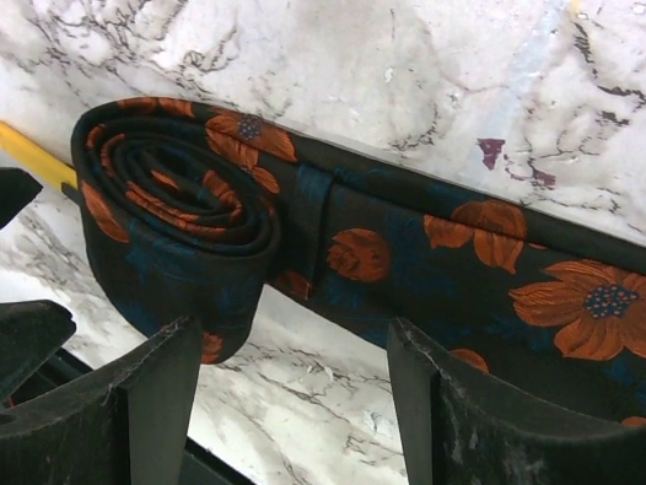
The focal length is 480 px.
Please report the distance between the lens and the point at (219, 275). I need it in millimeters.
143 mm
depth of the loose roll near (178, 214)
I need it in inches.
5.7 in
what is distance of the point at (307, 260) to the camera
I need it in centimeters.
17.1 cm
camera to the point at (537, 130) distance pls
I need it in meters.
0.138 m
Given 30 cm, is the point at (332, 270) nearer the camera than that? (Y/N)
Y
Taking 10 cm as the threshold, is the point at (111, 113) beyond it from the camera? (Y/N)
Y
